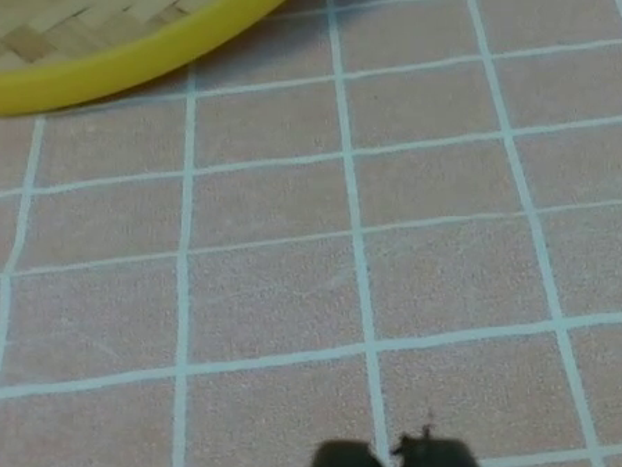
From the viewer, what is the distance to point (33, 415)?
30.8 cm

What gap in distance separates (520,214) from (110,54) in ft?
0.455

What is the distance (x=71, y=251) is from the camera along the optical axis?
351mm

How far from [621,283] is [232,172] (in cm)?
11.9

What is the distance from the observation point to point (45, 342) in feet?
1.067

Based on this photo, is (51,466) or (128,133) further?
(128,133)

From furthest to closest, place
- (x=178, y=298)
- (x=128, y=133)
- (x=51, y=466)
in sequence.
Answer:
(x=128, y=133) → (x=178, y=298) → (x=51, y=466)

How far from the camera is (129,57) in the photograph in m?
0.389

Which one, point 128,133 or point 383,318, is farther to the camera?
point 128,133

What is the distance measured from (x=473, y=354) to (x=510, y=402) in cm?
1.7

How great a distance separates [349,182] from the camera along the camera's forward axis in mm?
359

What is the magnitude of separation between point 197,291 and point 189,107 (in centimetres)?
8.3

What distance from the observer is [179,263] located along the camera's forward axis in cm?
34.2

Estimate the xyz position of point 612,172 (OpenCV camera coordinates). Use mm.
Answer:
(85, -17, 349)

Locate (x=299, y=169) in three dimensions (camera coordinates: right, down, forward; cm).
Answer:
(-0.3, -1.9, 36.6)

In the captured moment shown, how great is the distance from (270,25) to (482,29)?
0.072 meters

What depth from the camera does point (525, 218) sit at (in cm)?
33.9

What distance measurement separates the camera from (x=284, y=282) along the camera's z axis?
0.332 metres

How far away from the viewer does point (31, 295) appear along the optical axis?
0.339 metres

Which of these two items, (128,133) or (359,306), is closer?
(359,306)

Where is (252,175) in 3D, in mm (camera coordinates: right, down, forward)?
(-17, -17, 366)

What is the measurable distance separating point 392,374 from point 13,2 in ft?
0.684

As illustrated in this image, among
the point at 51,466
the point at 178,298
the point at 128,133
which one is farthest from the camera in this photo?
the point at 128,133
